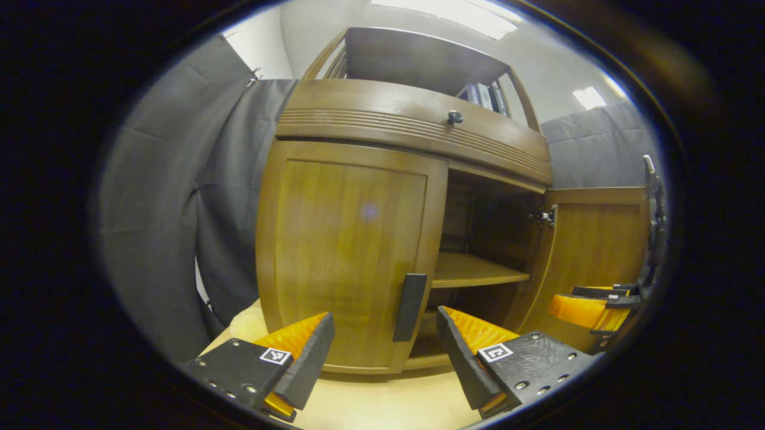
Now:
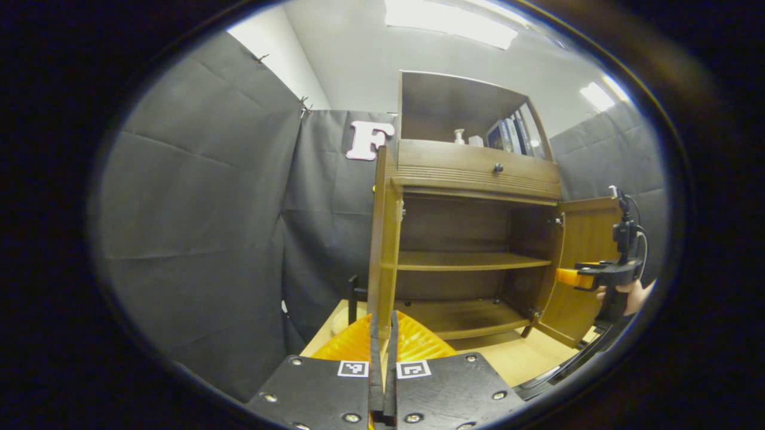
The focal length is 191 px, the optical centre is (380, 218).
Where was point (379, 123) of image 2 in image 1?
hidden
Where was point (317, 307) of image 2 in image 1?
[234, 299]
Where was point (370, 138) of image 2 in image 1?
hidden
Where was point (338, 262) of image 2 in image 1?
[249, 246]
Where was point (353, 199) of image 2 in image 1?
hidden
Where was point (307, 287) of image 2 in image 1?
[223, 271]
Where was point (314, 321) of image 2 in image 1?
[234, 308]
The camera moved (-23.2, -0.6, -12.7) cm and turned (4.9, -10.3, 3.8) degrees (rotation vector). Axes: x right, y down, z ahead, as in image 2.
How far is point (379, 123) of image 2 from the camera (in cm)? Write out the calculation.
In image 1: hidden, so can't triangulate
Depth by eye ≈ 98.9 cm
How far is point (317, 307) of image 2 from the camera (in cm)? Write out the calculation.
In image 1: (234, 299)
Lens distortion: too large to triangulate
Depth by eye ≈ 87.4 cm
